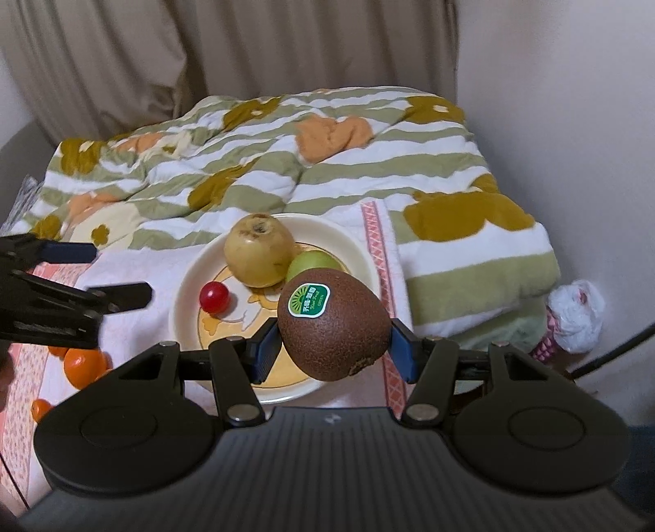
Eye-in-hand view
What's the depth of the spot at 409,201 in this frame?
approximately 0.556 m
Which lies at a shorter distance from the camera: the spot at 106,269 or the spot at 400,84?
the spot at 106,269
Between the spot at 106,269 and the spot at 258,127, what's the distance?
approximately 0.739 m
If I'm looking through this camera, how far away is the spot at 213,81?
approximately 1.149 m
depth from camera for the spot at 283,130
approximately 0.886 m
